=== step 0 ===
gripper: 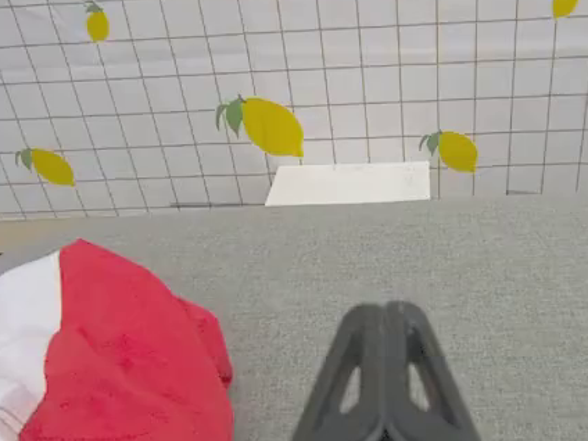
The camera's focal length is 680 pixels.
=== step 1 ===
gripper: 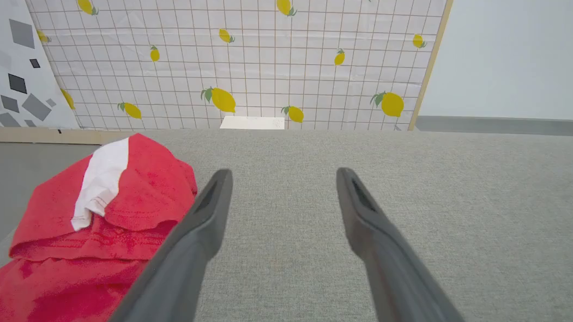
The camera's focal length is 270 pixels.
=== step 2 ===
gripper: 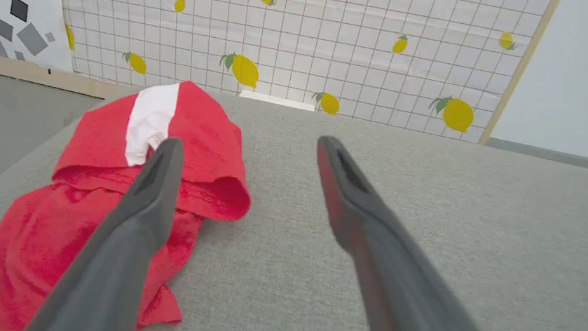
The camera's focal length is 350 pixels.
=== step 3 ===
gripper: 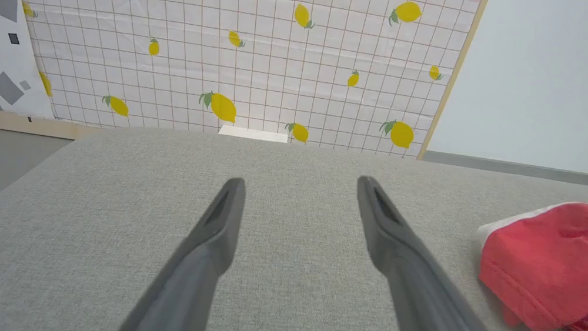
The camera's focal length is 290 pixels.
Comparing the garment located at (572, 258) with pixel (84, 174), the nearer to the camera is the garment located at (572, 258).
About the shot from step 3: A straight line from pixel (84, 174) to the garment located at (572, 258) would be 47.9cm long.
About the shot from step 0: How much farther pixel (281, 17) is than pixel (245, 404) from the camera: 59.4cm.
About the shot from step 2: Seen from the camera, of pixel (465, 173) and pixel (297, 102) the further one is pixel (297, 102).
